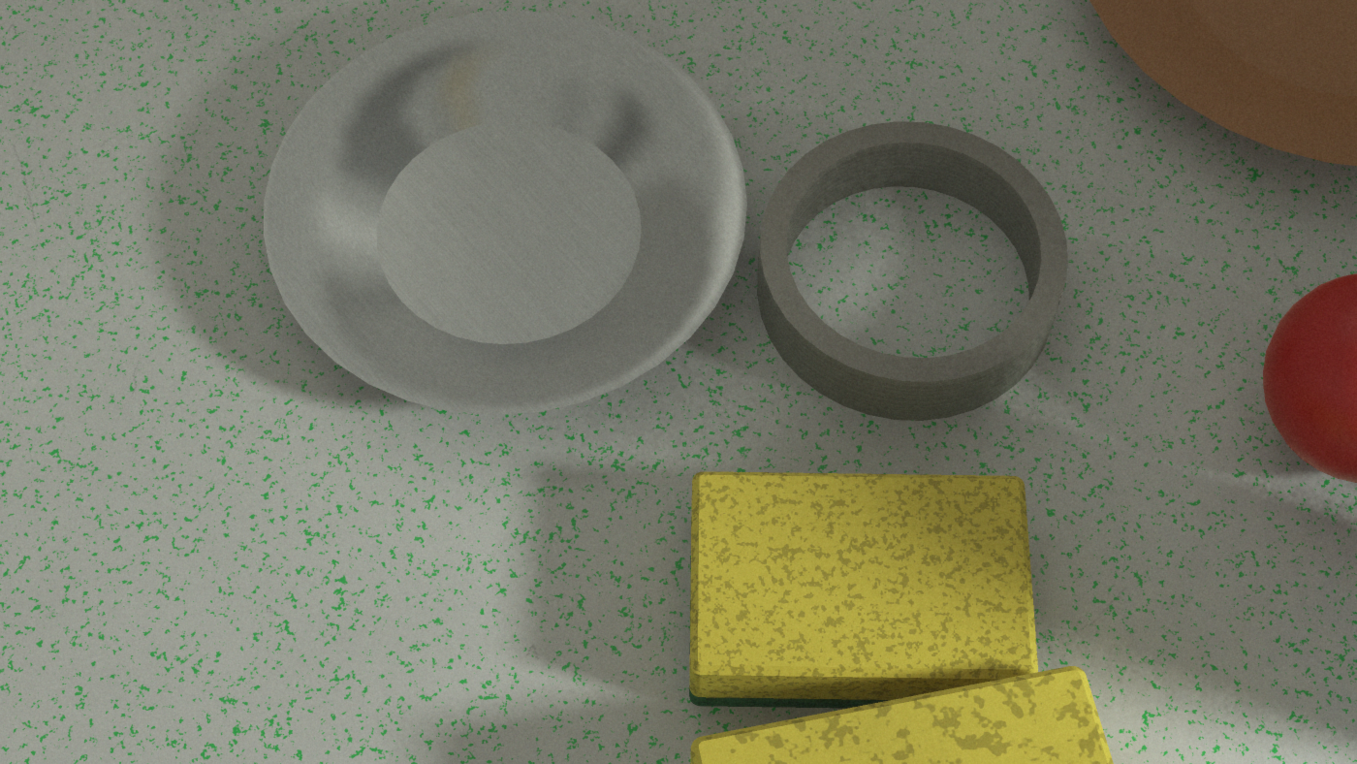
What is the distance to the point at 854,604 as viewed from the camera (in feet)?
1.882

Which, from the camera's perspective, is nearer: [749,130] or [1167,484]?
[1167,484]

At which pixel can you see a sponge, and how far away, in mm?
[856, 587], 576 mm

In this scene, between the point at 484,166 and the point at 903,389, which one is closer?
the point at 903,389

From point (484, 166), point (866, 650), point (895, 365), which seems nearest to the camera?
point (866, 650)

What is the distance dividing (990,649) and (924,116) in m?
0.196

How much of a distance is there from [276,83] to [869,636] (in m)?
0.274

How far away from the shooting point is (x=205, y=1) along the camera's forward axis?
706mm

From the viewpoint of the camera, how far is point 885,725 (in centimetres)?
54.3

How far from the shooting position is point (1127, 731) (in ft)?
1.920

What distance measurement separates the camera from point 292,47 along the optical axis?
0.697 meters

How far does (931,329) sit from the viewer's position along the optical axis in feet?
2.122

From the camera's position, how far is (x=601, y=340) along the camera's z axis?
0.632m

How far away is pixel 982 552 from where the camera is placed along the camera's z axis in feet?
1.907

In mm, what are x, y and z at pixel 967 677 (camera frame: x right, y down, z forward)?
(77, 79, 566)

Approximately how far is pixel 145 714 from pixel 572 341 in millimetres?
163

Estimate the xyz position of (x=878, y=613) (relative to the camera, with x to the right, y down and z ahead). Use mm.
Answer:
(54, 62, 572)

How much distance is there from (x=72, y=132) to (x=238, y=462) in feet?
0.444
